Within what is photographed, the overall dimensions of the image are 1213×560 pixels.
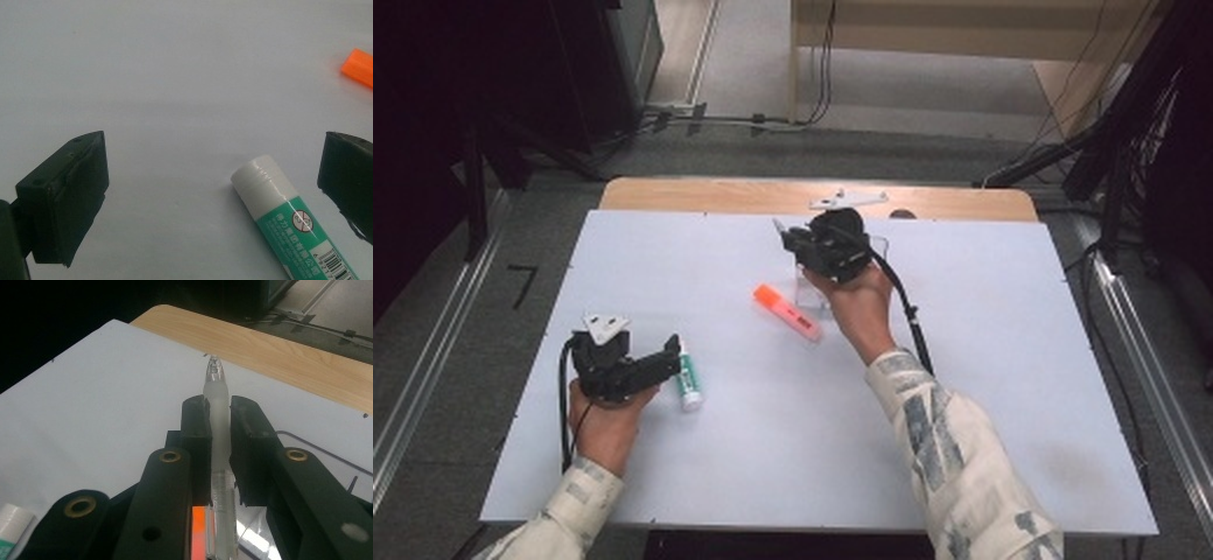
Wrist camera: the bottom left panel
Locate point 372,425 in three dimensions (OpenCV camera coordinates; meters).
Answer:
(0.179, 0.005, 0.233)

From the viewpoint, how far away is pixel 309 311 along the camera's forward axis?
1523 millimetres

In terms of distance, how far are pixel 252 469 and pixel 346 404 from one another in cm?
25.6

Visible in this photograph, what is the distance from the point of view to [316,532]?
51 mm

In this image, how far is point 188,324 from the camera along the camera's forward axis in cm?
43.1

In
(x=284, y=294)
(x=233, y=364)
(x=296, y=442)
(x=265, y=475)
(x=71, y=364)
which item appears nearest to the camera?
(x=265, y=475)

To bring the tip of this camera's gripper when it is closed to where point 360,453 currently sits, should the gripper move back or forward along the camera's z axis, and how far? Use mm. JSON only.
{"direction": "forward", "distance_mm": 107}

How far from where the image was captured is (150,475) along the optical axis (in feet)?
0.22

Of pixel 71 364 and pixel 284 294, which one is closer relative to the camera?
pixel 71 364

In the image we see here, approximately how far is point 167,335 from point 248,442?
1.230 ft

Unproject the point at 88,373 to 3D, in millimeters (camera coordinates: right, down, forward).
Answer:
(-136, -64, 359)

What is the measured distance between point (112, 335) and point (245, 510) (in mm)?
337

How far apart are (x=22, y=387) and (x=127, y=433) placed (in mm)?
195

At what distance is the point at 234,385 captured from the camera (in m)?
0.30

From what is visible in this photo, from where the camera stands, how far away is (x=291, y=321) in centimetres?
148.0

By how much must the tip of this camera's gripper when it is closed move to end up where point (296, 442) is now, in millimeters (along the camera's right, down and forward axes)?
(91, 15, 125)

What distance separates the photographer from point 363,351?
1226mm

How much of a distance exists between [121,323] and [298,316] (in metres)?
1.41

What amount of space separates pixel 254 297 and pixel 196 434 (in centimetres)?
147.3

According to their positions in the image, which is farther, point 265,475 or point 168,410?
point 168,410

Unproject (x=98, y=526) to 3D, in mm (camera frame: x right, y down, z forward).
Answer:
(-18, 22, 54)

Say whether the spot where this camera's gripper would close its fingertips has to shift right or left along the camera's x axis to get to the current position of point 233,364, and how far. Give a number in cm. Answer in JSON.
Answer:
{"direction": "right", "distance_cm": 4.6}

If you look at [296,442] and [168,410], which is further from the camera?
[168,410]

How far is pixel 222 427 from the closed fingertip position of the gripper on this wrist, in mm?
9

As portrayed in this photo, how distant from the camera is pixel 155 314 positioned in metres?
0.47

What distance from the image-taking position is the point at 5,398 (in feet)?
1.17

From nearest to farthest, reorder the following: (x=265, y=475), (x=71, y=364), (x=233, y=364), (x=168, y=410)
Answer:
(x=265, y=475) → (x=168, y=410) → (x=233, y=364) → (x=71, y=364)
